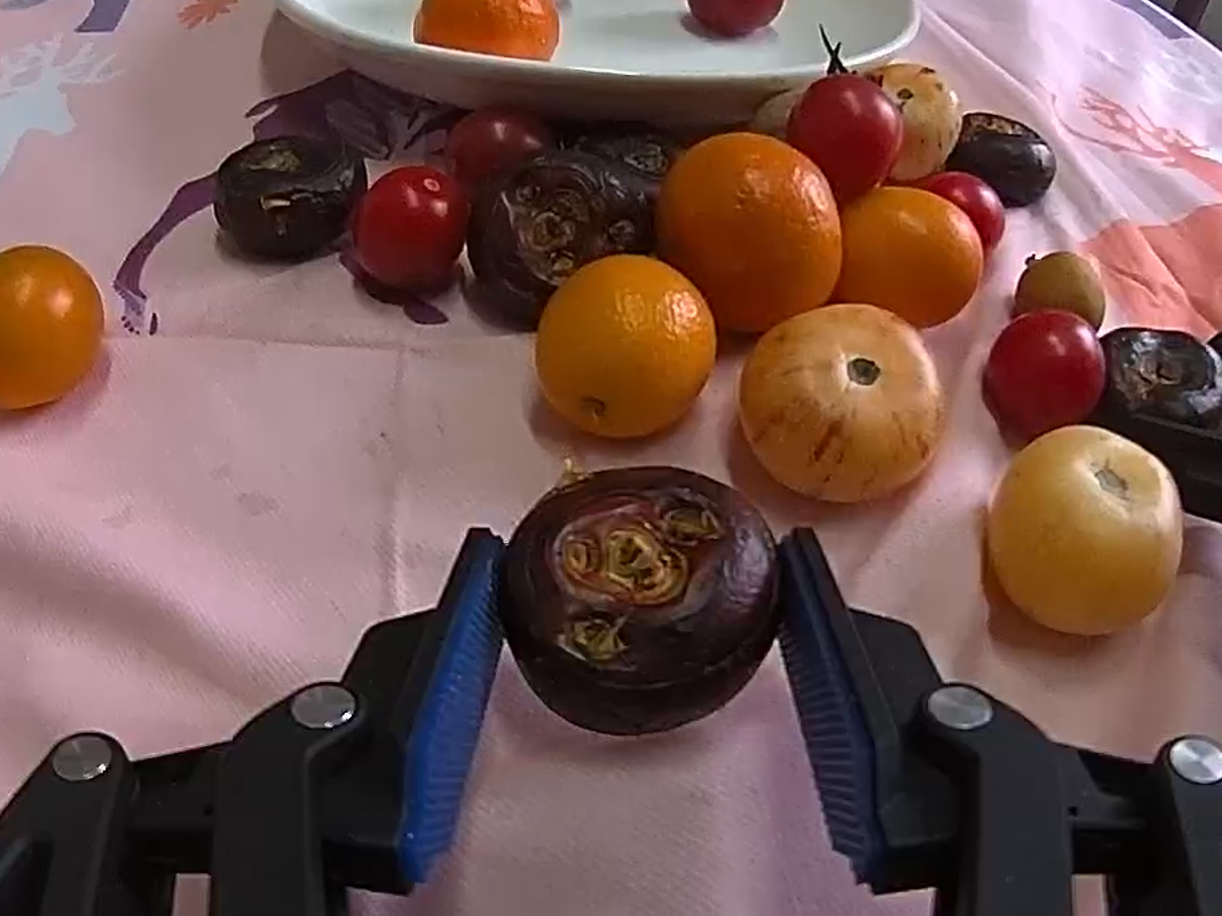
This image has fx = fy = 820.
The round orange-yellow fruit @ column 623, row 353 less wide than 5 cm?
Yes
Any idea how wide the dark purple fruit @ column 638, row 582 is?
3.6 cm
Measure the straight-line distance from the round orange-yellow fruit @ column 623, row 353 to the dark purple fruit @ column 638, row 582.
5.9 cm
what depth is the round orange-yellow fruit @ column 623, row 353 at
15.6 cm
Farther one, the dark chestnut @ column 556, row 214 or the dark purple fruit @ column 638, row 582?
The dark chestnut
